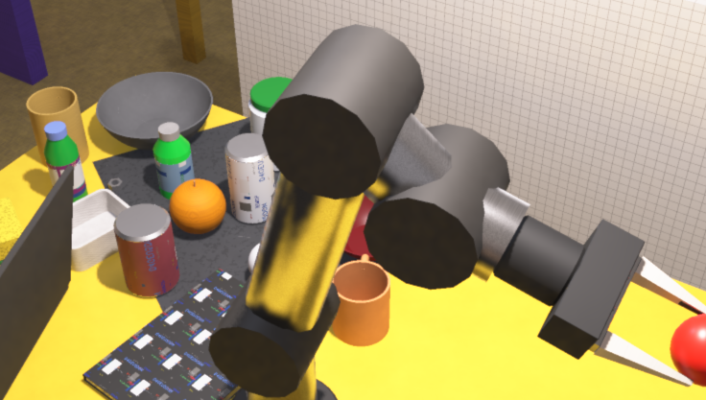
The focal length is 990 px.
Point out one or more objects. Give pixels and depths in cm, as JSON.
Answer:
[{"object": "mug", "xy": [69, 116], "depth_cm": 150.3}, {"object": "book", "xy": [172, 362], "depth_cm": 123.7}, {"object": "can", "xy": [249, 177], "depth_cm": 139.0}]

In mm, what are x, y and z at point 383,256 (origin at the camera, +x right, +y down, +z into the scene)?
(27, 50, 877)

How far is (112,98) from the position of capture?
1.621 metres

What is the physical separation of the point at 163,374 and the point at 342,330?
23.0cm

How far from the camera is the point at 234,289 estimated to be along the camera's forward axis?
1333 millimetres

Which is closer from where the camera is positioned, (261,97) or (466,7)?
(261,97)

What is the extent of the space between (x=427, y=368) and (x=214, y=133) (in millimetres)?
589

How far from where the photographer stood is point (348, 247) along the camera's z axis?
140.2 cm

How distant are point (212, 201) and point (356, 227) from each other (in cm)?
21.0

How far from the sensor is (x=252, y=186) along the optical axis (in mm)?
1400

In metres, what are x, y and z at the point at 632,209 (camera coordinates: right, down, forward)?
(0.480, 0.016, 1.711)

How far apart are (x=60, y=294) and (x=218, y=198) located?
0.826ft

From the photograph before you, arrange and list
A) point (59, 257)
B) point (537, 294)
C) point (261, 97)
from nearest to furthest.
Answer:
point (537, 294) < point (59, 257) < point (261, 97)

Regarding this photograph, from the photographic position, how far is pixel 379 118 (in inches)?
30.64

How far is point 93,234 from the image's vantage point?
1.432 meters

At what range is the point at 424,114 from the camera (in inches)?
72.70

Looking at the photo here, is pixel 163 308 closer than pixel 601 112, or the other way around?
pixel 163 308

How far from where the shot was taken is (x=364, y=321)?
1.241m
